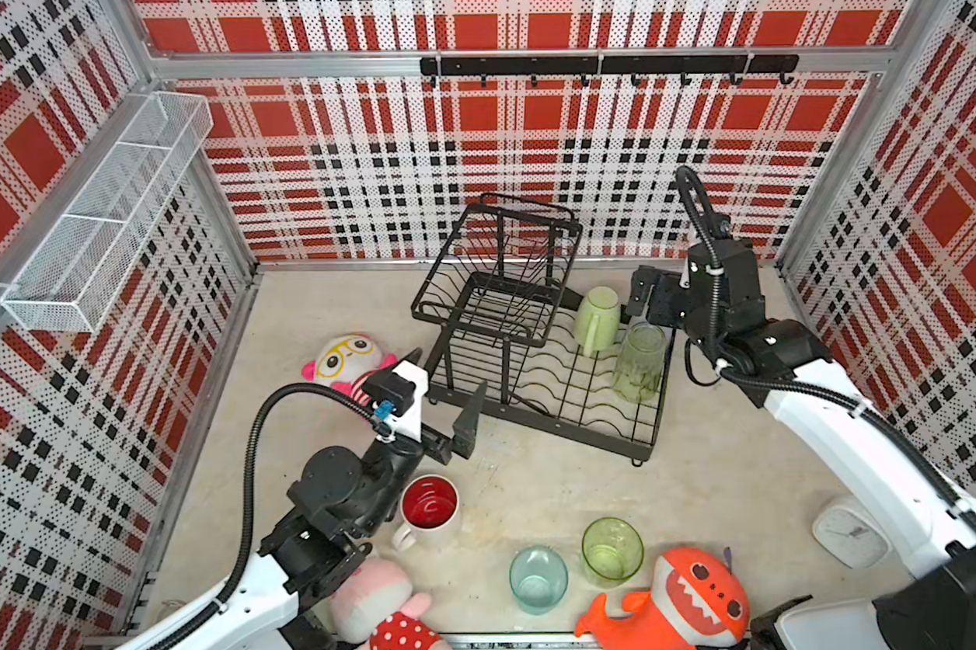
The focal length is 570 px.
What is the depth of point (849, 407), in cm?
48.3
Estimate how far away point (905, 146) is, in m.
0.918
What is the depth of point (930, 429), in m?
0.871
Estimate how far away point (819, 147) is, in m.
1.055
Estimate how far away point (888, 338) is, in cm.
96.0
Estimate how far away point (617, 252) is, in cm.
127.7
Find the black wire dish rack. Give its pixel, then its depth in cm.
(505, 346), 82.3 cm
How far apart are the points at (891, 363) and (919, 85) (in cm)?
44.7
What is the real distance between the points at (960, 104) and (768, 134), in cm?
28.4
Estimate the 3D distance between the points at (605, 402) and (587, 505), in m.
0.188
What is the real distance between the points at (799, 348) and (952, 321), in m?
0.477
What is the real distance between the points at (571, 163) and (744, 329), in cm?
62.6
